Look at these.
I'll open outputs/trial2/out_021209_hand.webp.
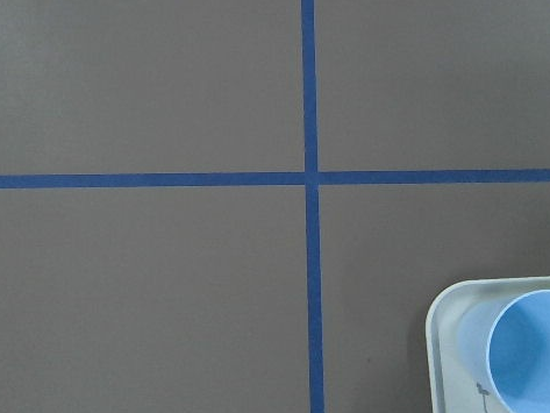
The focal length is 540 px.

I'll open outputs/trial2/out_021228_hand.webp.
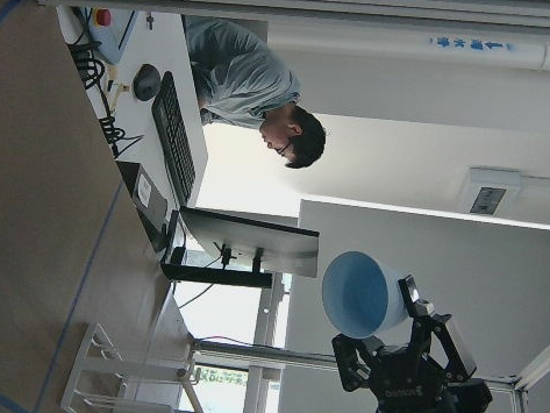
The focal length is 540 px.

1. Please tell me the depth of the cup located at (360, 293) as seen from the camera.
approximately 60.2 centimeters
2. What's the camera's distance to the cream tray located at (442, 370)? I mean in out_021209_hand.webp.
approximately 38.6 centimeters
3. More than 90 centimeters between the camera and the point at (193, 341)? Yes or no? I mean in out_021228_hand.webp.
yes
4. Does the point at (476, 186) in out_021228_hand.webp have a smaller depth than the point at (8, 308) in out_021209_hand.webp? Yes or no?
no
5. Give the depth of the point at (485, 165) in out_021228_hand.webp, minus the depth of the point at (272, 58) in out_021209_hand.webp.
222.8 centimeters
